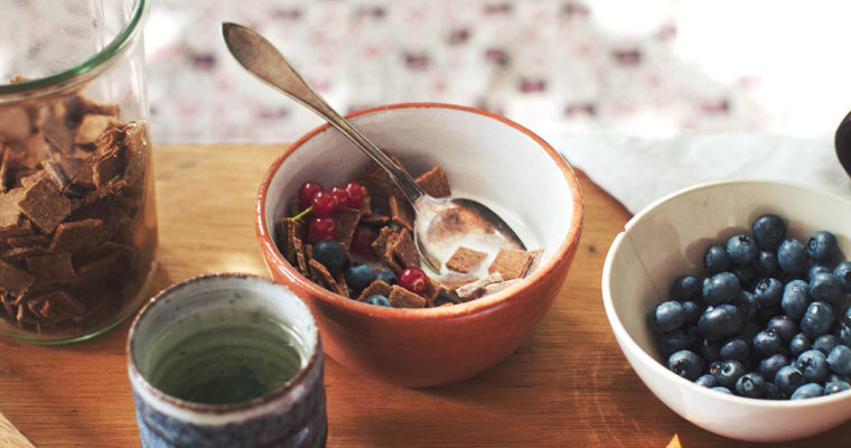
Which is farther from the spot the photo was taken from, the bowl rim at (438, 310) or the metal spoon at (428, 208)?
Answer:
the metal spoon
What's larger, the green liquid in cup at (223, 357) or the spoon handle at (307, 96)?
Answer:
the spoon handle
Work out which of the spoon handle at (307, 96) and the green liquid in cup at (223, 357) is closer to the camera.
Answer:
the green liquid in cup
In the real world, how long is the bowl rim at (438, 310)?
Answer:
13.2 cm
